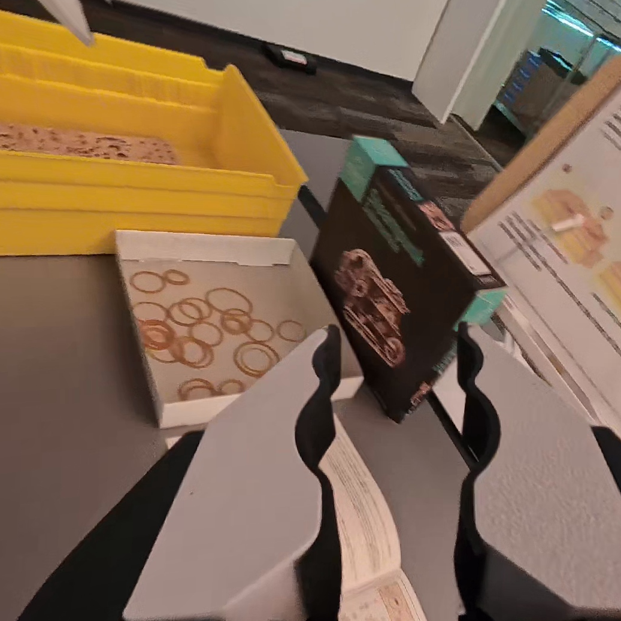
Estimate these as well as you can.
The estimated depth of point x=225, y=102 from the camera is sixty-three centimetres.
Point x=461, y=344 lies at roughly twelve centimetres from the camera.
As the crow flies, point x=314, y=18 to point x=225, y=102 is two hundred seventy-eight centimetres.
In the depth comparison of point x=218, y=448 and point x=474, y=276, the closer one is point x=218, y=448.
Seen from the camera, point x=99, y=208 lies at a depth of forty-five centimetres.
